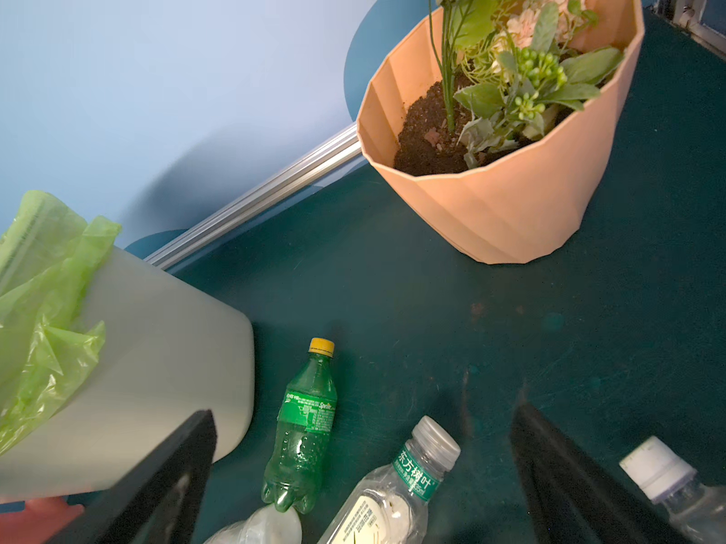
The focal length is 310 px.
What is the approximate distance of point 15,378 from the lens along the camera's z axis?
220mm

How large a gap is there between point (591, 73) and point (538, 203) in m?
0.078

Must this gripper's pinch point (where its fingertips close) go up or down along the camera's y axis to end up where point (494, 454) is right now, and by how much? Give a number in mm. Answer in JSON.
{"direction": "down", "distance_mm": 106}

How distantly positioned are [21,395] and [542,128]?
394mm

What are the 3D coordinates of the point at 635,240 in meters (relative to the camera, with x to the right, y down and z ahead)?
(0.249, -0.027, 0.286)

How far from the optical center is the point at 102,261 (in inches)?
12.03

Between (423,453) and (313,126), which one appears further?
(313,126)

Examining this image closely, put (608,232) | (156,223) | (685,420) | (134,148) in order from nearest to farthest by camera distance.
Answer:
(685,420), (608,232), (134,148), (156,223)

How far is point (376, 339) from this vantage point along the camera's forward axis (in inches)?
15.24

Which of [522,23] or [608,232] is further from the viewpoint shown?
[608,232]

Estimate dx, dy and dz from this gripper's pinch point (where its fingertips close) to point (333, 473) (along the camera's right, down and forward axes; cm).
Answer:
(-2.9, 16.5, 25.6)

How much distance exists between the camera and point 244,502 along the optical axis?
15.69 inches

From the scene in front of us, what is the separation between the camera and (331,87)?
0.413m

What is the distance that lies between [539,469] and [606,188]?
331mm

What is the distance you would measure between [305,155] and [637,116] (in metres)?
0.408

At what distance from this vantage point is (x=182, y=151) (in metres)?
0.470

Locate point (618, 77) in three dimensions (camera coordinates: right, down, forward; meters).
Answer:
(0.135, -0.097, 0.160)

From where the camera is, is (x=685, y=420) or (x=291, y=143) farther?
(x=291, y=143)

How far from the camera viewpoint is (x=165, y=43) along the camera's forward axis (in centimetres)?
34.6

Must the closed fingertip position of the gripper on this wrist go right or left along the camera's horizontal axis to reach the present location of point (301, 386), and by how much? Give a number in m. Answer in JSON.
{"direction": "left", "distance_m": 0.066}

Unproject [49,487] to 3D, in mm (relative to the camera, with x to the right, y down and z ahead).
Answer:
(-284, 182, 280)

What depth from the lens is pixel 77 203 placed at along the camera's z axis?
1.758 feet

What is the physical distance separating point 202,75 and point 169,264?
0.374 meters

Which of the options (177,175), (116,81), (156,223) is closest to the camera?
(116,81)

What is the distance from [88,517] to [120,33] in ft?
1.550

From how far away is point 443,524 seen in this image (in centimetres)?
28.6

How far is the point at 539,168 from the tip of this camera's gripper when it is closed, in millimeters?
175
